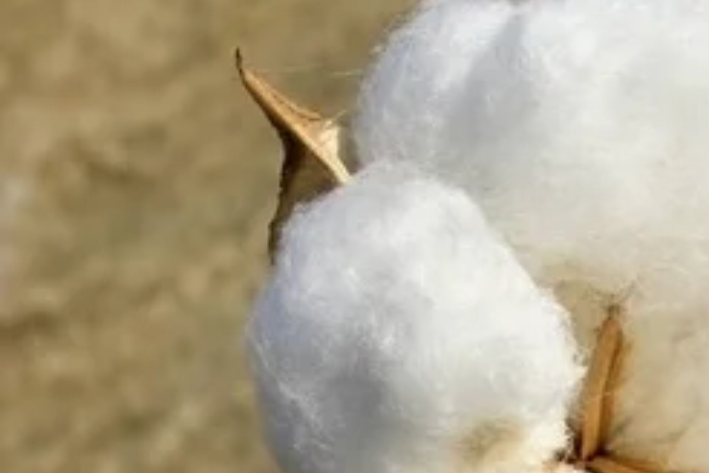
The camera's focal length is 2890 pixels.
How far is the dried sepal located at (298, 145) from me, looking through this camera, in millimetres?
219
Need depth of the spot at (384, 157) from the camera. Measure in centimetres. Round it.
22
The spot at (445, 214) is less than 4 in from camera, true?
no
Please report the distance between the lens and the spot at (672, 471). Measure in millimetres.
221
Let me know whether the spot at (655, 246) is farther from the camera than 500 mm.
no
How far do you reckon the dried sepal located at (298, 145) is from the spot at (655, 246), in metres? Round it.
0.03
